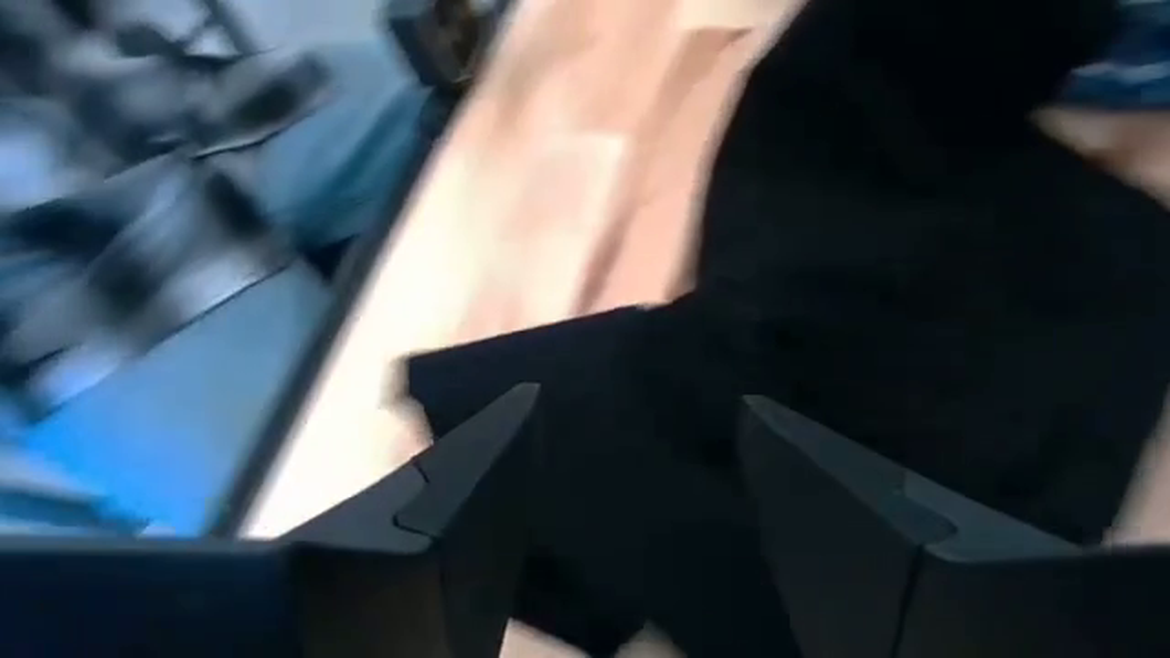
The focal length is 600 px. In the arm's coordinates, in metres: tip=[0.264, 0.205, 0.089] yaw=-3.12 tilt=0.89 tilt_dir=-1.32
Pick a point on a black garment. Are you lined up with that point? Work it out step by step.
Black garment: pixel (927, 298)
Where the gripper would land if lowered vertically: (690, 517)
Offset right in the picture ≈ 0.084 m
Offset up in the picture ≈ 0.068 m
Picture right, in the arm's axes = (cos(yaw), sin(yaw)) = (cos(-3.12), sin(-3.12)) = (-1.000, -0.022)
Picture up, in the arm's axes = (-sin(yaw), cos(yaw)) = (0.022, -1.000)
Move = offset right * picture right + offset up * picture up = 0.084 * (-1.000, -0.022) + 0.068 * (0.022, -1.000) = (-0.083, -0.070) m
Target = tip + move = (0.264, 0.205) + (-0.083, -0.070) = (0.181, 0.135) m
Length of the move = sqrt((-0.083)^2 + (-0.070)^2) = 0.109 m
Lined up (within 0.02 m)? 0.109 >= 0.02, so no
